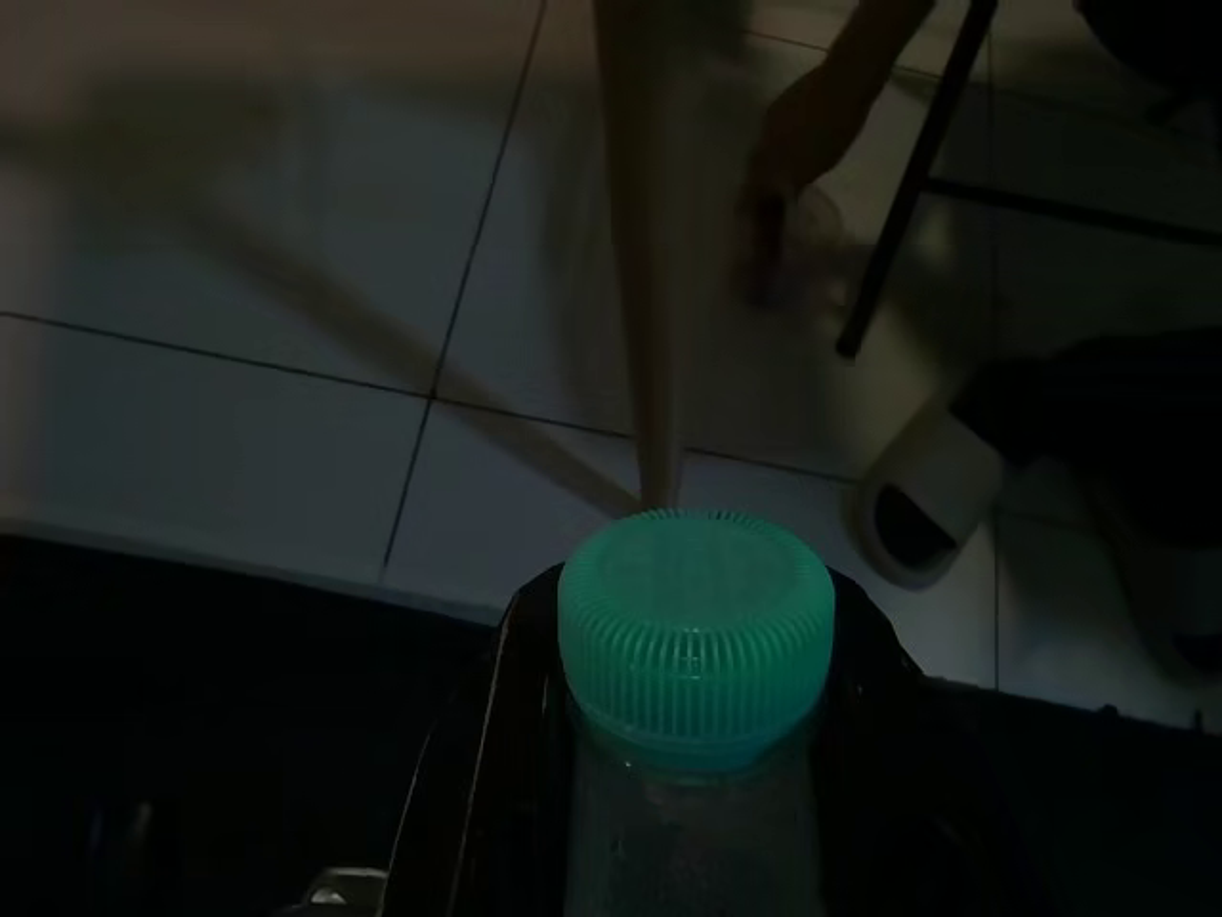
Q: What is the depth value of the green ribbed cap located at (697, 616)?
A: 2.7 inches
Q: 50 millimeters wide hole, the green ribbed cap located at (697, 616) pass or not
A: Yep
